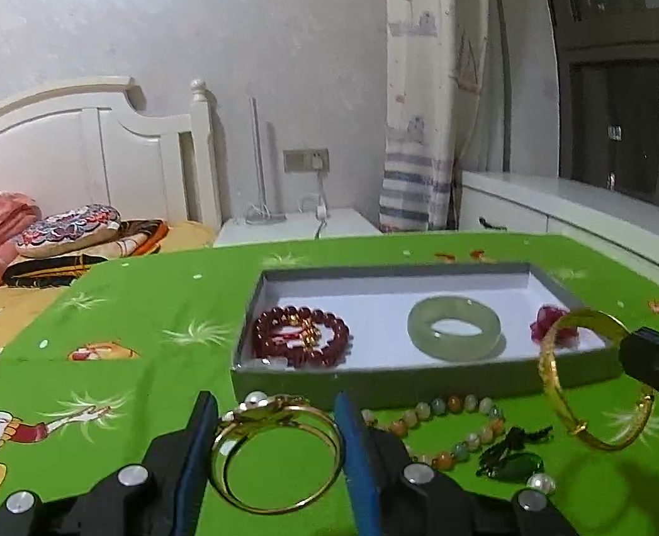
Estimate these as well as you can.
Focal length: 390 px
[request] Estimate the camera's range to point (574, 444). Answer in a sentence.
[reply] I'd say 18.7 cm.
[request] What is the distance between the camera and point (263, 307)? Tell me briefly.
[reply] 34.4 cm or so.
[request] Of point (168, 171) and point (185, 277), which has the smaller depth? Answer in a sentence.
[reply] I'd say point (185, 277).
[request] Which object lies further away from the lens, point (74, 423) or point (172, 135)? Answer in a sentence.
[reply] Point (172, 135) is the more distant one.
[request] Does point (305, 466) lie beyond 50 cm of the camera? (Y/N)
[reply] N
